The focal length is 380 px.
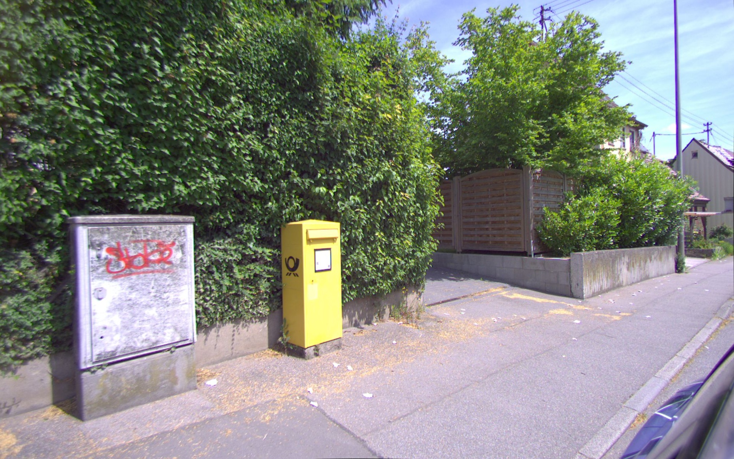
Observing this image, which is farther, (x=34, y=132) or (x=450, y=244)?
(x=450, y=244)

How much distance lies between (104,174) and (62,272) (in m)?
0.73

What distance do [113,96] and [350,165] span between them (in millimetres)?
2402

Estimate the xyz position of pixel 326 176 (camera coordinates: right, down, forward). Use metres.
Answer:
(-0.40, -0.52, 4.23)

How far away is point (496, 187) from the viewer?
9.19 metres

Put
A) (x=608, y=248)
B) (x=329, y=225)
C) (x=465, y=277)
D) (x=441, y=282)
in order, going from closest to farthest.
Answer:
1. (x=329, y=225)
2. (x=441, y=282)
3. (x=465, y=277)
4. (x=608, y=248)

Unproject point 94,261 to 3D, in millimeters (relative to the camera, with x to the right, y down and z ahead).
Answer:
(-1795, 236, 2549)

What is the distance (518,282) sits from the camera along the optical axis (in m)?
8.63

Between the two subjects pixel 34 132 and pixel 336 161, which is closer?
pixel 34 132

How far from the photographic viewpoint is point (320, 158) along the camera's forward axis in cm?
418

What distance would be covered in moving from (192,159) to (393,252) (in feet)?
9.19

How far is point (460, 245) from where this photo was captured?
395 inches

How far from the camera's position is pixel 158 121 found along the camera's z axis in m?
2.93

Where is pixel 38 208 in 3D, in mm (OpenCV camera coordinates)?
(-2271, -113, 2659)

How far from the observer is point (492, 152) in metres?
8.81

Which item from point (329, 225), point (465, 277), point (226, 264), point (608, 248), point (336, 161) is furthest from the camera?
point (608, 248)

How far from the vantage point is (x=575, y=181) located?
33.0 feet

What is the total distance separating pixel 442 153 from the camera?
9561mm

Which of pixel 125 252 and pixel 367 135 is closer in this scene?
pixel 125 252

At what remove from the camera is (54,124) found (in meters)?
2.60

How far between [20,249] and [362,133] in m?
3.29

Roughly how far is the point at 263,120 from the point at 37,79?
1.67 metres

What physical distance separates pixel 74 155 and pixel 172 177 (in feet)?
2.16
